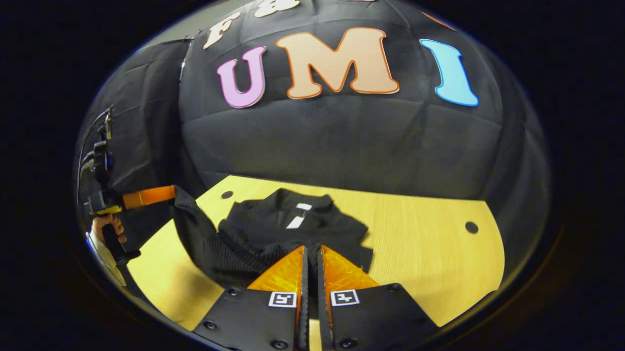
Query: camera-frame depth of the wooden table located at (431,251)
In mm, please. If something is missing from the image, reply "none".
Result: 262 mm or so.
